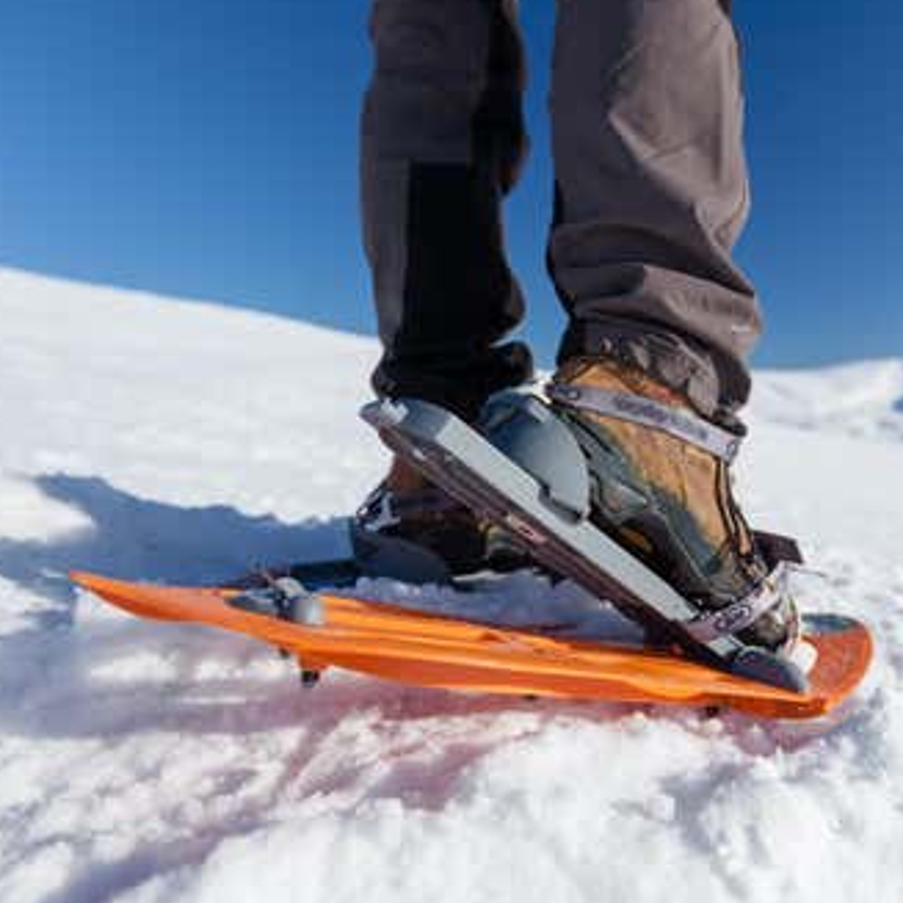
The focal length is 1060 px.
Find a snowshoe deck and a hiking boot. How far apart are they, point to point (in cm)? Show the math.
Snowshoe deck: at (498, 655), depth ≈ 53.9 cm
Hiking boot: at (672, 495), depth ≈ 63.0 cm
Offset in the image plane ≈ 12.6 cm
Depth offset = 63.0 − 53.9 = 9.1 cm
Total distance = √(offset in the image plane² + depth offset²) = √(12.6² + 9.1²) = 15.5 cm
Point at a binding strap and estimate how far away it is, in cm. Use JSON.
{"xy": [650, 415], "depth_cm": 62.6}
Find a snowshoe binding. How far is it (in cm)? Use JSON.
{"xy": [617, 506], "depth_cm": 61.0}
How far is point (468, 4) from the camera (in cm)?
81.1
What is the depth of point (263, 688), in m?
0.56
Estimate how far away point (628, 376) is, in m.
0.64
